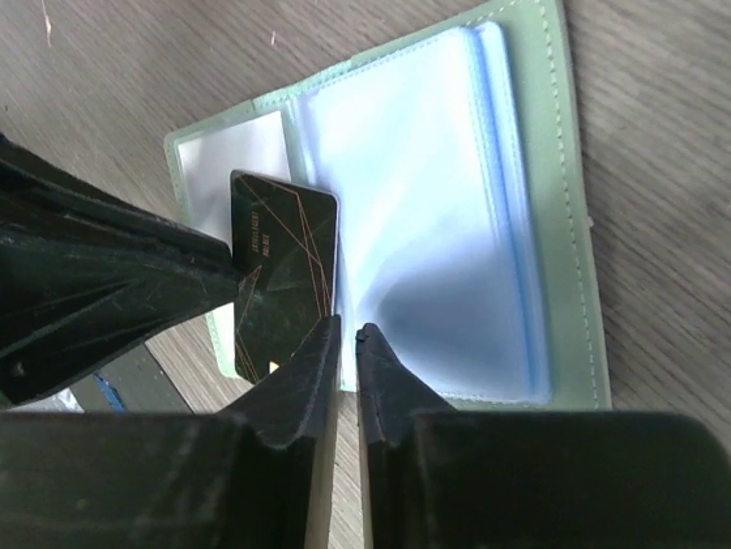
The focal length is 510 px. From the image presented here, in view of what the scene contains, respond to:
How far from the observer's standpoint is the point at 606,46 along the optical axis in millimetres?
109

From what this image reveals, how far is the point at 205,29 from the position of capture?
0.184 m

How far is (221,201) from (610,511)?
0.608ft

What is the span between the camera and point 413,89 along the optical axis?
0.431 feet

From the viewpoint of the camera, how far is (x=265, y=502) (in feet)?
0.173

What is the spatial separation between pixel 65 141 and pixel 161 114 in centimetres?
9.6

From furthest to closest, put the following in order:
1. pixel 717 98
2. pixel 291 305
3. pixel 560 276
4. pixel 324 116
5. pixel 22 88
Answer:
pixel 22 88
pixel 291 305
pixel 324 116
pixel 560 276
pixel 717 98

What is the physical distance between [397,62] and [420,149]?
0.078ft

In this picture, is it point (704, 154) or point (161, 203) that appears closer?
point (704, 154)

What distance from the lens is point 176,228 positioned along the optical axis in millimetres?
174

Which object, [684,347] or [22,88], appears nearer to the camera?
[684,347]

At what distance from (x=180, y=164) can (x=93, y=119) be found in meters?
0.077

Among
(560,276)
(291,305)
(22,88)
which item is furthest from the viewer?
(22,88)

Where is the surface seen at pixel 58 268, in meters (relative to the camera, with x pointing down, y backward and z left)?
(-0.002, -0.145, 0.089)

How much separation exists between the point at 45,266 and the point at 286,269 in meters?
0.072

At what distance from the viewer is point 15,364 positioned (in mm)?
155

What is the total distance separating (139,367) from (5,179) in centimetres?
15.9

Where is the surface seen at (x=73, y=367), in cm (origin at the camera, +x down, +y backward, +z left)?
(3.0, -16.3, 9.5)

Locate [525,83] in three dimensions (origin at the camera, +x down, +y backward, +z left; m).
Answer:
(-0.045, -0.121, -0.038)

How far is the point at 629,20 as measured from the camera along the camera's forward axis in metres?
0.106

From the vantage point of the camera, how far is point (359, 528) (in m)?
0.195

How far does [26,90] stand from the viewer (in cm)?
28.5

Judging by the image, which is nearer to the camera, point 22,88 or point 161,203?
point 161,203
